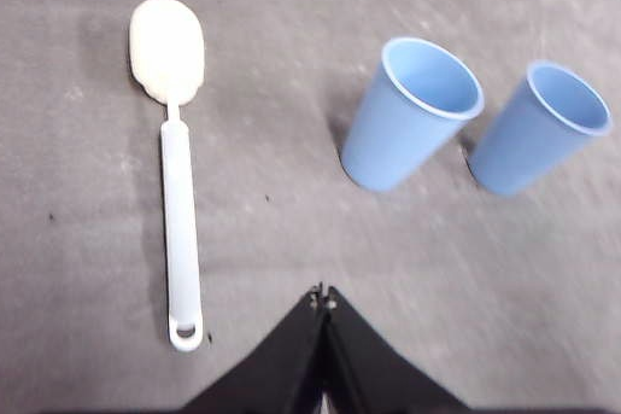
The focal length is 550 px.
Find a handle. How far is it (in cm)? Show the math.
Pixel: (186, 321)
Endpoints: (165, 235), (195, 234)
Span in the image = sqrt((195 - 165)^2 + (235 - 234)^2) = 30 px
Real span: about 1.8 cm
Distance from the camera = focal length * real span / span in the image = 550 * 1.8 / 30 = 33.0 cm
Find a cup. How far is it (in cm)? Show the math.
Pixel: (390, 127)
Endpoints: (342, 158), (456, 57)
Span in the image = sqrt((456 - 342)^2 + (158 - 57)^2) = 152 px
Real span: about 12.1 cm
Distance from the camera = focal length * real span / span in the image = 550 * 12.1 / 152 = 43.8 cm
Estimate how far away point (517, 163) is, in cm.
49.0
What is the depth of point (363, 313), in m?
0.385
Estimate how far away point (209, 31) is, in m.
0.508
